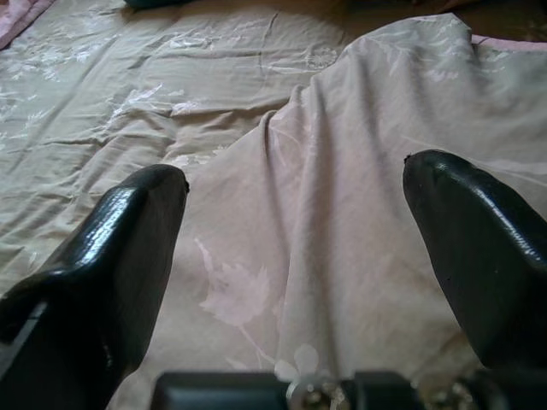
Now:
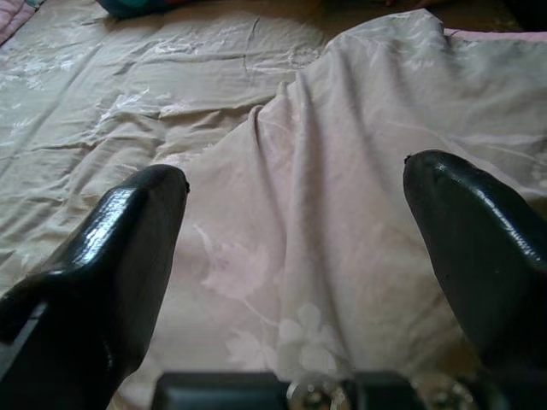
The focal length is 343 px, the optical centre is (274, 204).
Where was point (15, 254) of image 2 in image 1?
[23, 251]
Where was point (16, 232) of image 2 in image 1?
[26, 228]
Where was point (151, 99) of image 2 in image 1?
[164, 96]
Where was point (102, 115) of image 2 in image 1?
[115, 111]
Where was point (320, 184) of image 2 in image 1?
[328, 206]
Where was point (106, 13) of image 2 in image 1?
[124, 3]
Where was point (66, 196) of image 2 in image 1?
[75, 193]
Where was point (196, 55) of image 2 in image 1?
[211, 50]
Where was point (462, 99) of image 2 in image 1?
[487, 118]
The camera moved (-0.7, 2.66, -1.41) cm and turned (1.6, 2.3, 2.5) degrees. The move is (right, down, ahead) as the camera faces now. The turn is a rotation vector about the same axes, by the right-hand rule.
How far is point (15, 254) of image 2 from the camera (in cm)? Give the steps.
Same point in image 1: (23, 251)
Lens distortion: small
Without the rotation = (23, 251) rotated by (-1.6, -2.3, -2.5) degrees = (3, 274)
Disparity in y = 274 - 254 = 20 px
Pixels from centre = 274 - 204 = 70 px
Depth = (focal length · move down - pixels from centre · move ahead) / disparity = (343 · 2.66 - 70 · (-1.41)) / 20 = (912.38 - (-98.7)) / 20 = 1011.08 / 20 = 50.6 cm
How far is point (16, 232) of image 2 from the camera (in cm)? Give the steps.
Same point in image 1: (26, 228)
Lens distortion: small
Without the rotation = (26, 228) rotated by (-1.6, -2.3, -2.5) degrees = (5, 250)
Disparity in y = 250 - 232 = 18 px
Pixels from centre = 250 - 204 = 46 px
Depth = (focal length · move down - pixels from centre · move ahead) / disparity = (343 · 2.66 - 46 · (-1.41)) / 18 = (912.38 - (-64.86)) / 18 = 977.24 / 18 = 54.3 cm
